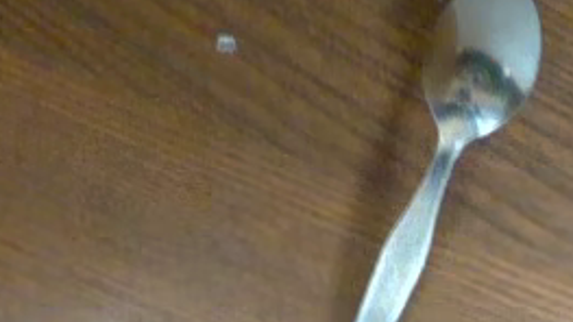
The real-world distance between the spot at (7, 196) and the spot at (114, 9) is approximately 65 mm.
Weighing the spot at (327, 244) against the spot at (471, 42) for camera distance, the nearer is the spot at (471, 42).
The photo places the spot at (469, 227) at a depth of 187 mm.
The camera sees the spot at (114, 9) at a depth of 196 mm.
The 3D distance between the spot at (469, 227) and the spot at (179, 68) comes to 89 mm.
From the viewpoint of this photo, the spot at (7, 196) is 215 mm away.
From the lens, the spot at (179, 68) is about 196 mm away.
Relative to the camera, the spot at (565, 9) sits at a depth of 171 mm.
